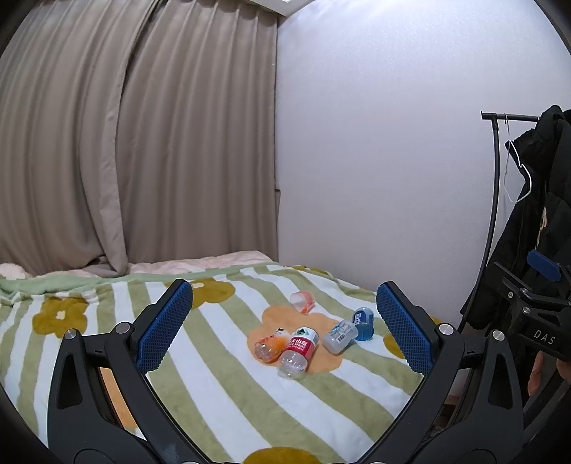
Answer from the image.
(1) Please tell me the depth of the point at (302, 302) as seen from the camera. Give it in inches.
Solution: 26.0
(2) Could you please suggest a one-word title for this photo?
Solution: Indoors
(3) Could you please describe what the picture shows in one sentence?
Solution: A gripper reaches over a green-and-white striped cloth with a flower pattern, where several small items lie in front of tall curtains and a plain pale wall.
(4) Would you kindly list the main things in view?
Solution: There are long curtains, a striped and flowered cloth, a few small colourful items, a plain wall, dark clothing on a stand, and gripper fingers.
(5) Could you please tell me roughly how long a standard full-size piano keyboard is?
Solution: About 1.2 metres
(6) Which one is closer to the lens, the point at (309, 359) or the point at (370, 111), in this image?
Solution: point at (309, 359)
